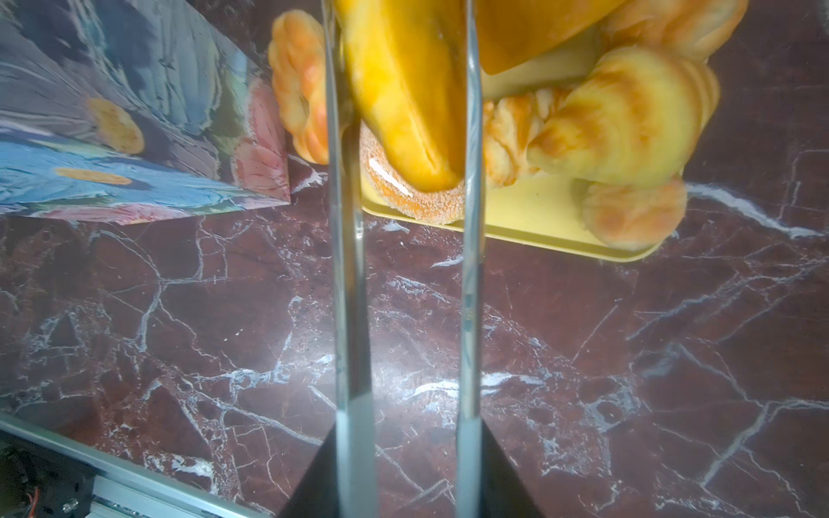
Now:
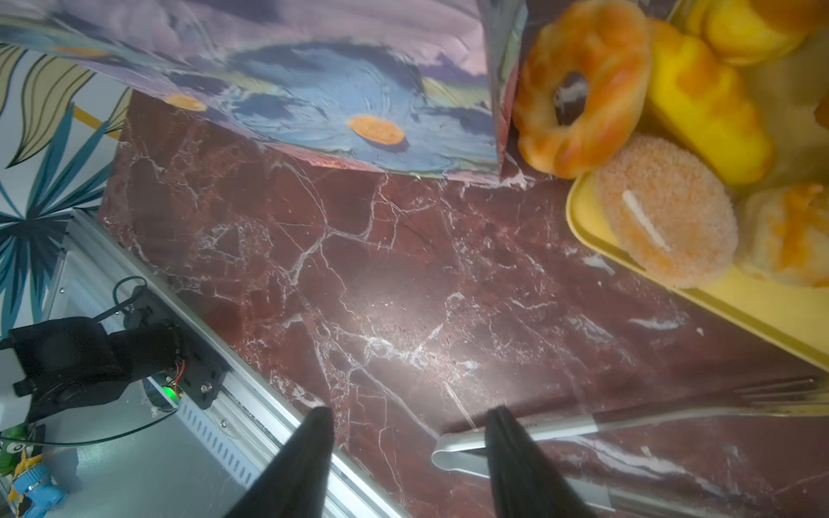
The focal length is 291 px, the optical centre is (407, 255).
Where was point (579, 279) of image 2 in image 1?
[386, 246]
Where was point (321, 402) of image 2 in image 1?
[203, 461]
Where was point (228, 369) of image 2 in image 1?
[95, 473]
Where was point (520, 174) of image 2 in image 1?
[314, 172]
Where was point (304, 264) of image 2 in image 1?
[148, 326]
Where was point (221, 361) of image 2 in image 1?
[84, 468]
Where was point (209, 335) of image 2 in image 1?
[65, 444]
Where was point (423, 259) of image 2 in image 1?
[257, 277]
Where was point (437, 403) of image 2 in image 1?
[309, 409]
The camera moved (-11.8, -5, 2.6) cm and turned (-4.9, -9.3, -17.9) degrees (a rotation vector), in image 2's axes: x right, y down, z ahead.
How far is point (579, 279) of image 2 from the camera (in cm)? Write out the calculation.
Match in image 1: (386, 246)
Lens distortion: small
Without the rotation = (386, 246) rotated by (4.9, 9.3, 17.9) degrees = (440, 223)
Shift in x = 440 - 579 = -139 px
Pixels from centre = 440 - 407 = 33 px
Depth = (focal length · move right - pixels from centre · move ahead) / shift = (291 · (-11.8) - 33 · 2.6) / (-139) = (-3433.8 - 85.8) / (-139) = -3519.6 / (-139) = 25.3 cm
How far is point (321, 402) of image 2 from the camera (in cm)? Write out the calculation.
Match in image 1: (203, 461)
Lens distortion: small, but non-square pixels can throw off triangulation
Depth ≈ 34.4 cm
